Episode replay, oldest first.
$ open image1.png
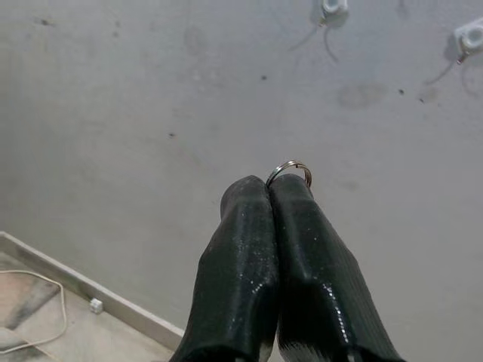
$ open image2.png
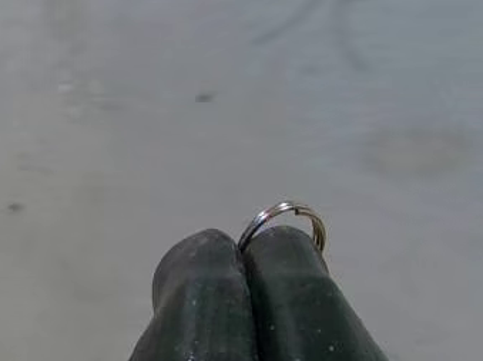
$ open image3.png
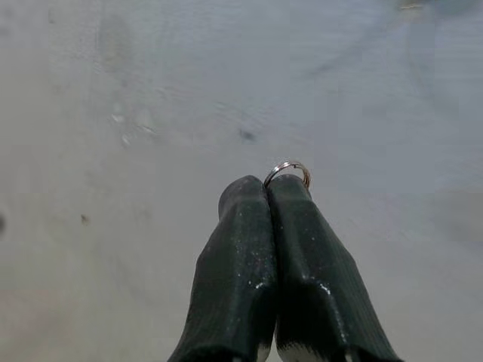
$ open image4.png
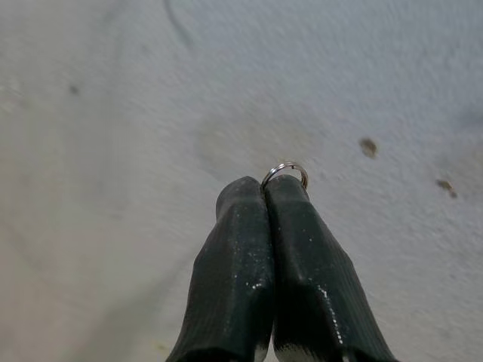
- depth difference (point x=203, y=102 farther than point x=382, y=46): 0.06 m
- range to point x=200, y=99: 0.18 m
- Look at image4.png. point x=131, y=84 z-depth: 0.22 m
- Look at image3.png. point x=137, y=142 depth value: 0.34 m
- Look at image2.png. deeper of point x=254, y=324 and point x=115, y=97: point x=115, y=97
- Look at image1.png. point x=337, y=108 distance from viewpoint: 0.59 m
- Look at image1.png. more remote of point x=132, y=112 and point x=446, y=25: point x=132, y=112
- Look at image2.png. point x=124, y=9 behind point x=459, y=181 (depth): 0.11 m
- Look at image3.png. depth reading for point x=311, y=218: 0.07 m
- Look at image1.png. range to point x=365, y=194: 0.61 m
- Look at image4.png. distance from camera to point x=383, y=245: 0.14 m
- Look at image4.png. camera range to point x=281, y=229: 0.07 m
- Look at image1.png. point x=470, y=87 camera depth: 0.50 m
